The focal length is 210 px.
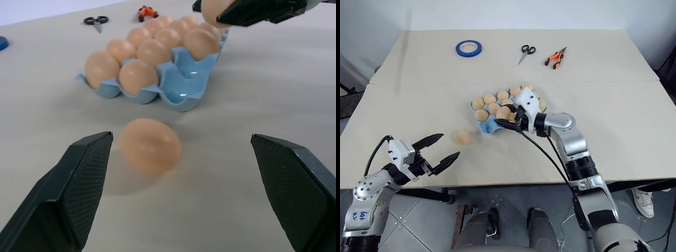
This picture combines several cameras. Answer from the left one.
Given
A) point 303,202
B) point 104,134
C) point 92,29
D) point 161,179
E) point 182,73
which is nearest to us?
point 303,202

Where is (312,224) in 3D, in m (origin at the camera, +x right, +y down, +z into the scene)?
(0.044, 0.030, 0.062)

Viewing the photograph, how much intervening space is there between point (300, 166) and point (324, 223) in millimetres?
17

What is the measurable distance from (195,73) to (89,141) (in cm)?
19.4

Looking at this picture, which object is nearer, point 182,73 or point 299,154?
point 299,154

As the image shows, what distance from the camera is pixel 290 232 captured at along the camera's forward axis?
0.233 feet

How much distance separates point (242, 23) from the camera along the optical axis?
0.222 m

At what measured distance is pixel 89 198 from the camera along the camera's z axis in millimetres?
73

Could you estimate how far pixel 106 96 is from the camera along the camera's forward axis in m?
0.241

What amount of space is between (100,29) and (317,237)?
547mm

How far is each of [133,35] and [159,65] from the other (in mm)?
91

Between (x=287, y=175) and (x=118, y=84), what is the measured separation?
0.179 metres

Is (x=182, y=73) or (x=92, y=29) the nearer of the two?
(x=182, y=73)

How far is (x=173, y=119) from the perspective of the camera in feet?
0.812

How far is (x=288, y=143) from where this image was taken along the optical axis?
0.265ft

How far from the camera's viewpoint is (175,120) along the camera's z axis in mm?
247

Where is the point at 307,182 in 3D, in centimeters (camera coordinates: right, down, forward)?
(4.3, 1.7, 6.3)

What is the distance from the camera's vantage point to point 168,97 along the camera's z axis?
0.226 meters

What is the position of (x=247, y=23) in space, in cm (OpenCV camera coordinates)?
(8.6, -11.1, 22.0)

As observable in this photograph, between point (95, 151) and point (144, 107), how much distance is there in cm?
18.8

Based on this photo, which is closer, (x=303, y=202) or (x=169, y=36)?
(x=303, y=202)

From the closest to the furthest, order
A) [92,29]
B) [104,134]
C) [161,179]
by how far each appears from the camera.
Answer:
[104,134]
[161,179]
[92,29]

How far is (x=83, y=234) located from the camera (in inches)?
2.69
